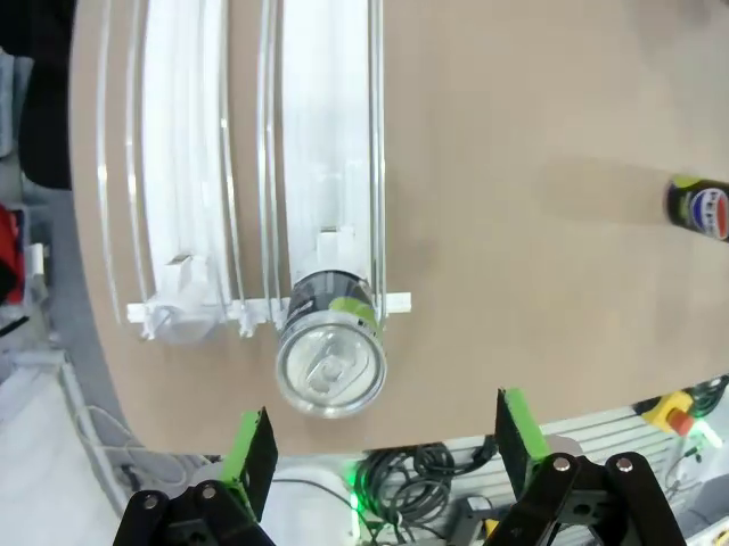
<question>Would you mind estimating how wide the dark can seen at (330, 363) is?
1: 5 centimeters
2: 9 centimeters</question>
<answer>1</answer>
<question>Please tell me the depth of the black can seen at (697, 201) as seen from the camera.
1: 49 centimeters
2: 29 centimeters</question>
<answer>2</answer>
